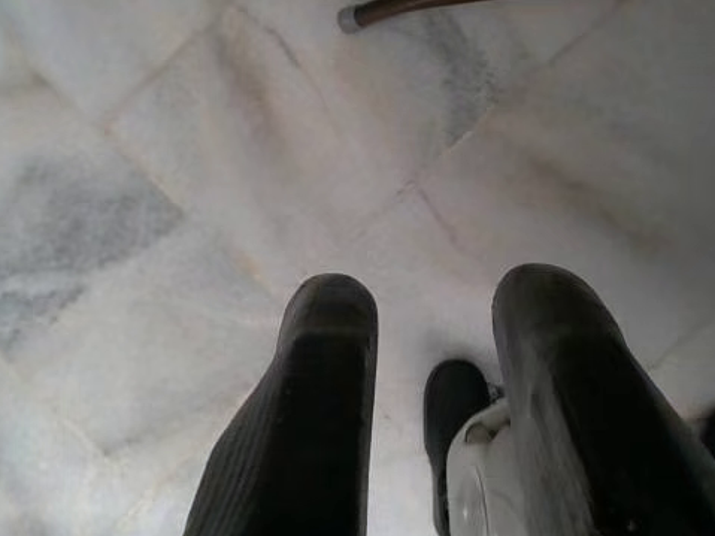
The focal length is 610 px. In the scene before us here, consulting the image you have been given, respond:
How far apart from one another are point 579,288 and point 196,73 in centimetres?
65.4

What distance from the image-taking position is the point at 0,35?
695mm

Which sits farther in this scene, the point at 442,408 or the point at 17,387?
the point at 17,387

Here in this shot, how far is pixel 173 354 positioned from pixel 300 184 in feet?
0.742

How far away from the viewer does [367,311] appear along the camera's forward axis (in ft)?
0.369

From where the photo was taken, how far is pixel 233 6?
0.672 meters

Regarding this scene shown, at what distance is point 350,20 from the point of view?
65.1 centimetres

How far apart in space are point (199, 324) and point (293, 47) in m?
0.315

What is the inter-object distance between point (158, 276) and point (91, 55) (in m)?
0.253

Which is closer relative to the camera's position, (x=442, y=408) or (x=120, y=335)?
(x=442, y=408)

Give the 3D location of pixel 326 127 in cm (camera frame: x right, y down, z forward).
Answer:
(-3.3, -15.0, 65.9)

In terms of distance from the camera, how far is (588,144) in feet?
2.105

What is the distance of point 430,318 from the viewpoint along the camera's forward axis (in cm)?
64.5

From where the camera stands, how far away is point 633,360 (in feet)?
0.247

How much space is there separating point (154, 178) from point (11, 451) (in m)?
0.332

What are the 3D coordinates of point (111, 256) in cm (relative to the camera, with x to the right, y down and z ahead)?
(-26.4, -1.3, 67.3)

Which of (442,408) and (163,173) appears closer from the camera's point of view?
(442,408)

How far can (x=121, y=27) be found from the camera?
68.3cm

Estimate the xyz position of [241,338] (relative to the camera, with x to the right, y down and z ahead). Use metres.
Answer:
(-0.123, 0.075, 0.658)

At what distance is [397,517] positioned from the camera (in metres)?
0.641

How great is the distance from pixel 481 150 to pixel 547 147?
0.071 meters
